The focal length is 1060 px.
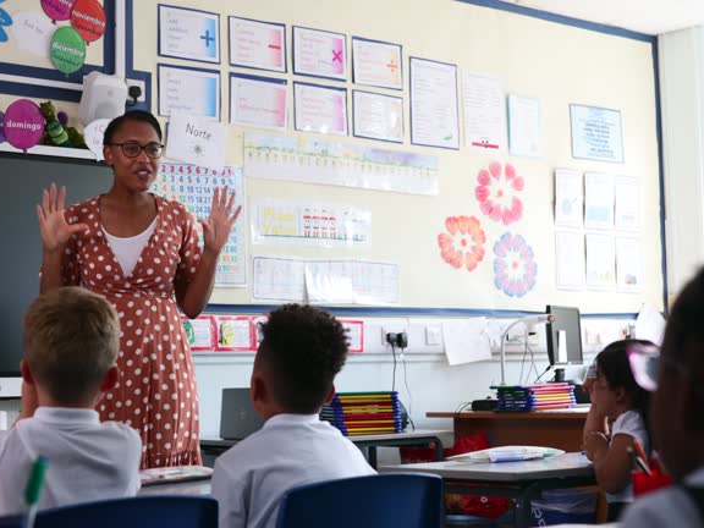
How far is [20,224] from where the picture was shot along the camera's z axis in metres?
3.99

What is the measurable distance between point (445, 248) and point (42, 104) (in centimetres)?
221

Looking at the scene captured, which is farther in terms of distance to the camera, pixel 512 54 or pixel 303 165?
pixel 512 54

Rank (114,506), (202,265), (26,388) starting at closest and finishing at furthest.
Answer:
(114,506), (26,388), (202,265)

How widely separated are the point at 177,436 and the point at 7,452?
1137 mm

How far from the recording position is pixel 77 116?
4.25 metres

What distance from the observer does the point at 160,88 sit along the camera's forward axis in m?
4.56

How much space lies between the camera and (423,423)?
5.29 metres

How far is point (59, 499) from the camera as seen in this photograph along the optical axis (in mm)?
1641

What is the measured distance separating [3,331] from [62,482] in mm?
2411

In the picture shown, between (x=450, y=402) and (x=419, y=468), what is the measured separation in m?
2.53

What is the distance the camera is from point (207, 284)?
9.20 feet

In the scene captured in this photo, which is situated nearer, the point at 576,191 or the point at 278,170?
the point at 278,170

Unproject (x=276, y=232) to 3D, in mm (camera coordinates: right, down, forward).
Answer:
(-345, -143, 4842)

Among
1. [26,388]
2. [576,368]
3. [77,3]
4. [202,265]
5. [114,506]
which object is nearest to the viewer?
[114,506]

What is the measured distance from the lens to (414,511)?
1.82m

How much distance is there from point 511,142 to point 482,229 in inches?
21.3

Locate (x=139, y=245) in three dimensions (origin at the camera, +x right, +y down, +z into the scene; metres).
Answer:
(-0.55, -0.05, 2.74)

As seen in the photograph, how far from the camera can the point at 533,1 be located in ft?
19.4

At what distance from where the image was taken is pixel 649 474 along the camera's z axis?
894mm

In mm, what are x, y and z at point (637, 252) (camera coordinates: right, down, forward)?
(1682, -68, 6301)

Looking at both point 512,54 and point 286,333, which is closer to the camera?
point 286,333

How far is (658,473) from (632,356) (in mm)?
107
